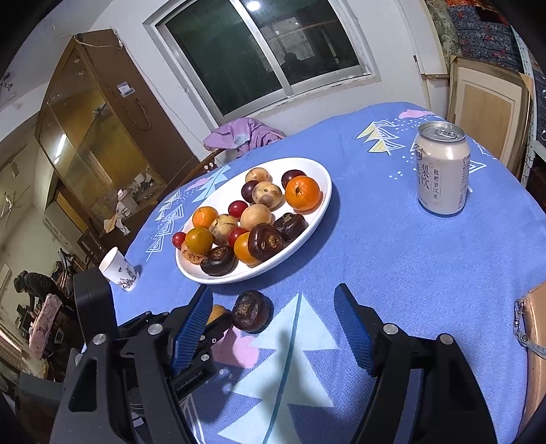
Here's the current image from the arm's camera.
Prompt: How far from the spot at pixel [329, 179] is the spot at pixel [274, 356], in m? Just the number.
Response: 0.214

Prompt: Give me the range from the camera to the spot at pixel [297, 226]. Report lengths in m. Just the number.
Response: 0.234

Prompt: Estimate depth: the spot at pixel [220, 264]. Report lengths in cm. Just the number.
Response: 24.8

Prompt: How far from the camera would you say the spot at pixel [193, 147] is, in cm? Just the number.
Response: 139.0

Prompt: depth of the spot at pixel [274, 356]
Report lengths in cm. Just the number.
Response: 17.0

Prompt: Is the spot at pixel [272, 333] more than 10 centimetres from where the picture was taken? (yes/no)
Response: yes

